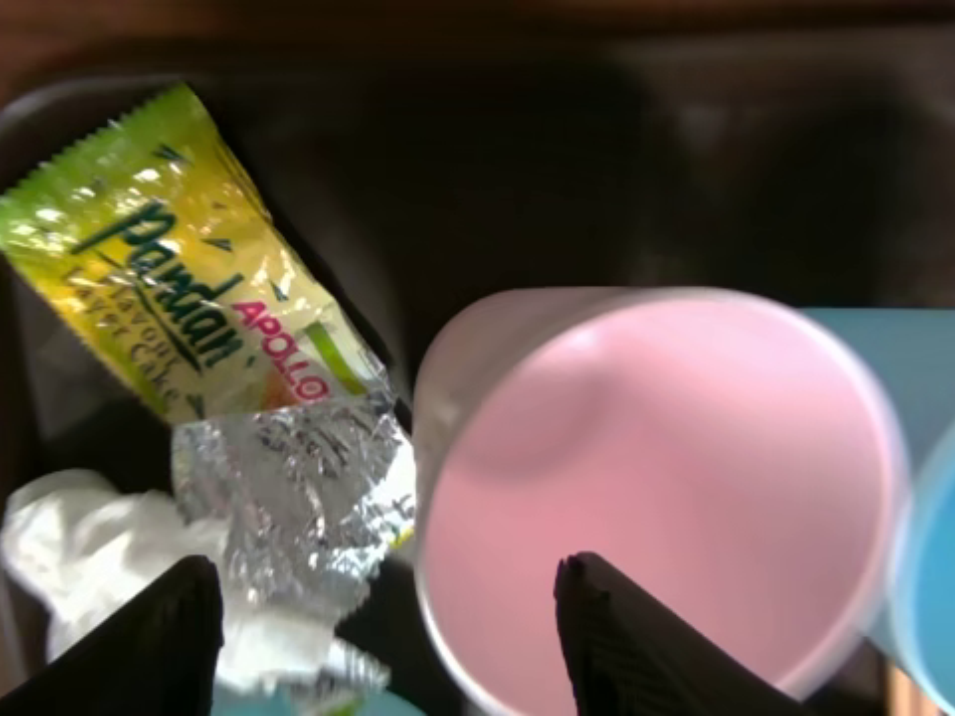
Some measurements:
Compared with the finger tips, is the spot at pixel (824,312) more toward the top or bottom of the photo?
top
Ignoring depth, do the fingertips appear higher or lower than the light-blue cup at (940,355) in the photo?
lower
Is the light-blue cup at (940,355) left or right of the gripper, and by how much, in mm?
102 millimeters to the right
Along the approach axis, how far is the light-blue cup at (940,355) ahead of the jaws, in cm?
3.5 centimeters
